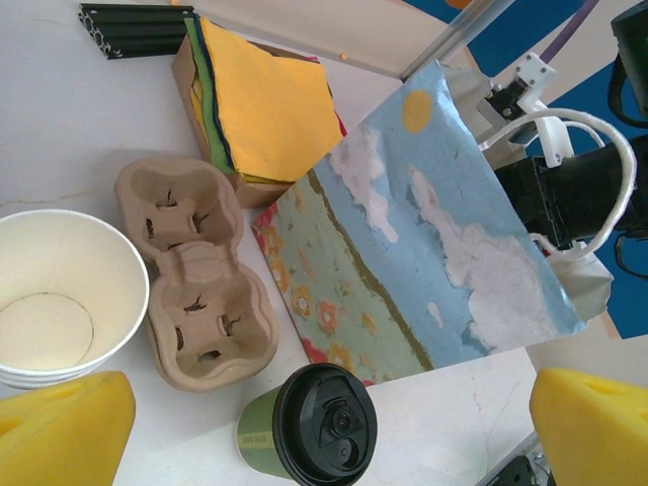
the spot at pixel (x=333, y=50) observed depth (millimetres)	761
camera depth of the spot at pixel (x=422, y=434) (millimetres)	484
the spot at pixel (x=513, y=356)/the spot at pixel (x=35, y=114) closer to camera	spot at pixel (x=35, y=114)
farther of the spot at pixel (x=414, y=45) and the spot at pixel (x=195, y=466)	spot at pixel (x=414, y=45)
estimated depth of the spot at pixel (x=373, y=470) (millimetres)	423
